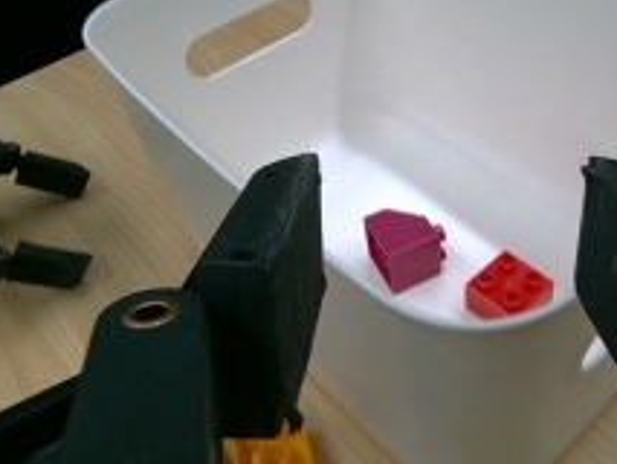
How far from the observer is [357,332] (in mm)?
192

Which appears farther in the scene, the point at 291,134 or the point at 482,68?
the point at 291,134

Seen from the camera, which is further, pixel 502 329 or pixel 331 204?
pixel 331 204

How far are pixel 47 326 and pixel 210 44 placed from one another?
0.29 meters

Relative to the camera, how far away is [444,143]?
398 millimetres

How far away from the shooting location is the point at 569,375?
0.605 ft

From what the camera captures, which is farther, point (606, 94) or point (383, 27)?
point (383, 27)

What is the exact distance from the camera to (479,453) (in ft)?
0.67

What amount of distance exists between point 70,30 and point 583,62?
0.71 m

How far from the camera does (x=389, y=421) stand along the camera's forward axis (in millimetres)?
236

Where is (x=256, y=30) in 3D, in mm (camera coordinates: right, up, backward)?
(-45, 180, -562)

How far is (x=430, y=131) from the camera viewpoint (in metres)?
0.41

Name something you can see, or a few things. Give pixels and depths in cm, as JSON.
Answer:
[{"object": "red studded brick", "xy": [511, 279], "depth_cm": 30.1}, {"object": "magenta sloped brick", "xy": [406, 245], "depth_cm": 31.5}]

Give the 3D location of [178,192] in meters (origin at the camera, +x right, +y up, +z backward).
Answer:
(-0.061, 0.019, -0.314)

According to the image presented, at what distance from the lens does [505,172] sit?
369mm

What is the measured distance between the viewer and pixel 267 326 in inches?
3.05

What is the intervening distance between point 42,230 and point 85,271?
0.220 ft

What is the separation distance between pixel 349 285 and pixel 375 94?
272mm
